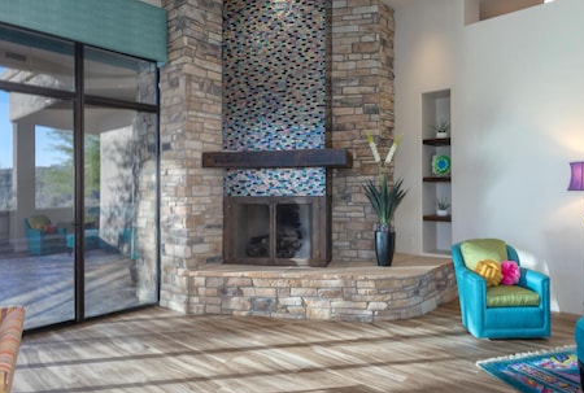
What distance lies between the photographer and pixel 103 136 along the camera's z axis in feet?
16.9

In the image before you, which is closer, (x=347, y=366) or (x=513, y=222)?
(x=347, y=366)

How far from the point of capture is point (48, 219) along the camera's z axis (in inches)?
185

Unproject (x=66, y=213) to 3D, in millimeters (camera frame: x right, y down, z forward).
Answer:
(-2320, 180, 4844)

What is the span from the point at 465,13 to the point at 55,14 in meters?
4.69

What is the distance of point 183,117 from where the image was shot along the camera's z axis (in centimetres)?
530

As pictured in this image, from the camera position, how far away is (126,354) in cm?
386

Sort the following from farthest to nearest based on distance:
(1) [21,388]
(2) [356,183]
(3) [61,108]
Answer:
(2) [356,183] → (3) [61,108] → (1) [21,388]

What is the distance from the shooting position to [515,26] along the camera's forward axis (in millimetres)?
5398

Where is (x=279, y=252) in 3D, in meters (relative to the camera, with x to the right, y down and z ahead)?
(-0.14, 0.67, 5.48)

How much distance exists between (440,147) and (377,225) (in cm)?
174

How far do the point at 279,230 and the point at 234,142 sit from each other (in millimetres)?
1209

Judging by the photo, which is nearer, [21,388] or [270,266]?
[21,388]

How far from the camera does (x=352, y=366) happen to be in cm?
350

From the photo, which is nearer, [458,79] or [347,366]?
[347,366]

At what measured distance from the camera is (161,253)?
5565mm

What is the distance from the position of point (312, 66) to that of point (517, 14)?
2476mm

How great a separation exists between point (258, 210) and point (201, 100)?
145 centimetres

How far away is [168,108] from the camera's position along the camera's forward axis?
5.53m

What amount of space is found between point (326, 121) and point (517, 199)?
2.45 m

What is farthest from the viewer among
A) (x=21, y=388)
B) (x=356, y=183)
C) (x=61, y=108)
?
(x=356, y=183)

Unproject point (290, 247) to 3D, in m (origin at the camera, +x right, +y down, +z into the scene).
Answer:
(-0.02, 0.61, 5.49)

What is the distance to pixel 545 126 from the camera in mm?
5164
